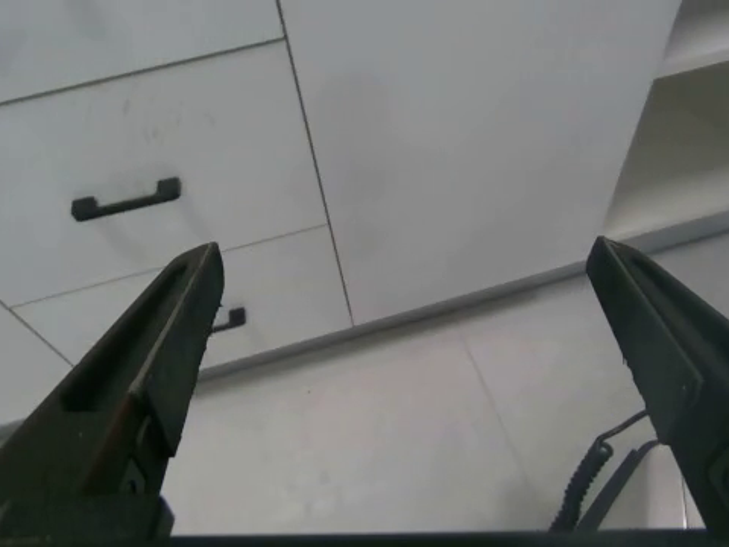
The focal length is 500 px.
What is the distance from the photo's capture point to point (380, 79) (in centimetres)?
48.0

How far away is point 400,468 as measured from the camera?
0.732 m

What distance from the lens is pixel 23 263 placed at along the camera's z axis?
53.3 cm

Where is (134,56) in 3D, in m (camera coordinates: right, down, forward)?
(-0.188, -0.176, 0.410)

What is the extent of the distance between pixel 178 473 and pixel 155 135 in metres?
0.530

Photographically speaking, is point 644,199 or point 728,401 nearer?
point 728,401

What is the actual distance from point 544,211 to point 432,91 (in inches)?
10.73

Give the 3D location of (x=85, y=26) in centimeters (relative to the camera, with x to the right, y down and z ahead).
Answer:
(-21.4, -18.9, 38.6)

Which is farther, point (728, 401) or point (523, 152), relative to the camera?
point (523, 152)

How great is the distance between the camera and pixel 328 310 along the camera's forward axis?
72.4 cm

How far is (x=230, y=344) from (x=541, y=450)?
1.581ft

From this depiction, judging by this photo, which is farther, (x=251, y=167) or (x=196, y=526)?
(x=196, y=526)

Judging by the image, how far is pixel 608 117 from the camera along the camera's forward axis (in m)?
0.588

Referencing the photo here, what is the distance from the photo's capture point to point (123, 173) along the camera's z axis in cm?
48.5

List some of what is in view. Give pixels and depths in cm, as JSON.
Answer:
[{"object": "floor", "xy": [389, 426], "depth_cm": 77.5}, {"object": "drawers", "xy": [116, 167], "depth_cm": 48.0}]

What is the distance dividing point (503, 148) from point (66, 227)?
0.482m

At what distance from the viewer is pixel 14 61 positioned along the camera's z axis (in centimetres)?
39.2

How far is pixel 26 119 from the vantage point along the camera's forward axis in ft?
1.398
